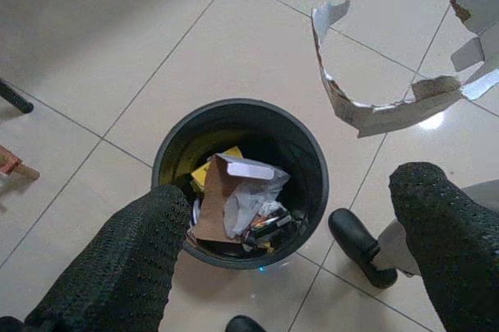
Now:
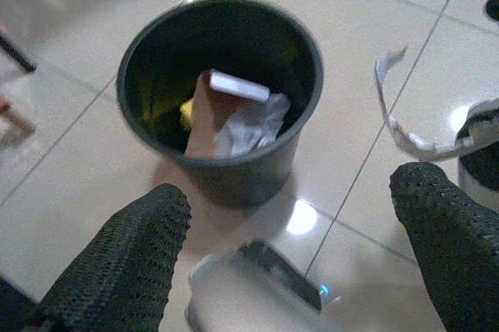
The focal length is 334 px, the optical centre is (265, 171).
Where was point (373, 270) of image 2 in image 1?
[352, 310]
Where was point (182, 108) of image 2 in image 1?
[194, 173]
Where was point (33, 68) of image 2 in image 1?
[29, 110]
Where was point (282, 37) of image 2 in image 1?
[290, 131]
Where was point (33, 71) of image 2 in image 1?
[31, 112]
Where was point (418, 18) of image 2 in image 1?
[398, 75]
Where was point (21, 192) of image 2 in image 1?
[31, 239]
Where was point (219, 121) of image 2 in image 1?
[227, 190]
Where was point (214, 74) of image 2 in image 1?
[230, 162]
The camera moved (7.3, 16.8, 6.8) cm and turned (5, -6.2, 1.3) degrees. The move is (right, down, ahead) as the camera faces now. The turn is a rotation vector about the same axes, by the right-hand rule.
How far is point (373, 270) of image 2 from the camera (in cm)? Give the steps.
Same point in image 1: (352, 310)
Lens distortion: small
With the camera's turn undone = (352, 310) rotated by (-5, 6.2, -1.3) degrees = (400, 349)
Disparity in y = 349 - 270 = 79 px
Pixels from centre = 349 - 171 = 178 px
Depth = (focal length × move down - pixels from centre × move ahead) / disparity = (334 × 16.8 - 178 × 6.8) / 79 = (5611.2 - 1210.4) / 79 = 4400.8 / 79 = 55.7 cm
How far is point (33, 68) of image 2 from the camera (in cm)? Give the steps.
Same point in image 1: (29, 110)
Lens distortion: small
With the camera's turn undone = (29, 110) rotated by (-5, 6.2, -1.3) degrees = (81, 147)
Disparity in y = 147 - 68 = 79 px
Pixels from centre = 147 - 171 = -24 px
Depth = (focal length × move down - pixels from centre × move ahead) / disparity = (334 × 16.8 - (-24) × 6.8) / 79 = (5611.2 - (-163.2)) / 79 = 5774.4 / 79 = 73.1 cm
